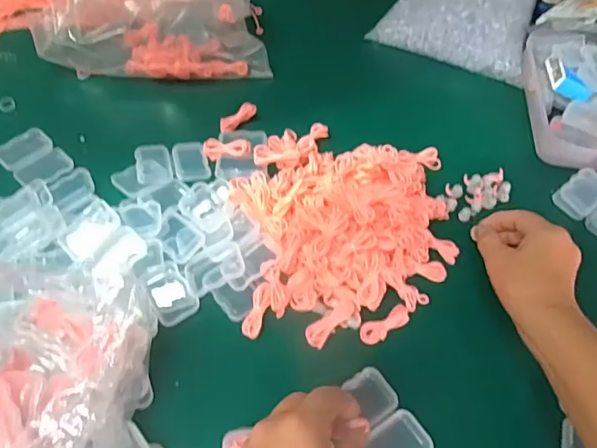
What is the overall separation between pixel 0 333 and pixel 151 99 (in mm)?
365

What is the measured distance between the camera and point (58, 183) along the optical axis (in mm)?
487

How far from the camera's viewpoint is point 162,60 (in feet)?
1.95

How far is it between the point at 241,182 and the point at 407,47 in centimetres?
34.1

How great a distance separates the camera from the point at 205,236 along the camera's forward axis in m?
0.45

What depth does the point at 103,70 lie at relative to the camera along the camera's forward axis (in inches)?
23.66

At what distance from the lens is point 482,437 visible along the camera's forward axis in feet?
1.74

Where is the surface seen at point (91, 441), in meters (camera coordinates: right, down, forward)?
(-0.134, 0.141, 0.308)

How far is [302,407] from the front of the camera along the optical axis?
28.6 cm

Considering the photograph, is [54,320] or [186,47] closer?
[54,320]

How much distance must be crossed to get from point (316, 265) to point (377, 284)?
0.06 meters

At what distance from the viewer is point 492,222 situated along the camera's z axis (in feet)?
1.52

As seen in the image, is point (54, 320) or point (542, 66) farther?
point (542, 66)

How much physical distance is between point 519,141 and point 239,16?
39.9 centimetres

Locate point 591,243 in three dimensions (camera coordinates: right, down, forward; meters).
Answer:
(0.304, 0.020, 0.530)

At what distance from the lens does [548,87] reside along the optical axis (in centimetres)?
59.6

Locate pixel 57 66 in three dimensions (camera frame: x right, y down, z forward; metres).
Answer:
(-0.311, -0.202, 0.612)

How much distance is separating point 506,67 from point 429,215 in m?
0.29

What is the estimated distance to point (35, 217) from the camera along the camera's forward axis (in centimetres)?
44.7

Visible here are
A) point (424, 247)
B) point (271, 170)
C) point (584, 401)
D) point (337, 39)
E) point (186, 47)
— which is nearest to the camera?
point (584, 401)

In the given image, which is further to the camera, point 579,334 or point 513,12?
point 513,12

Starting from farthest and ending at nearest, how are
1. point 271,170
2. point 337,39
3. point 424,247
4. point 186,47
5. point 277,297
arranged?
point 337,39 → point 186,47 → point 271,170 → point 424,247 → point 277,297

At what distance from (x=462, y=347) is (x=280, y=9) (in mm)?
492
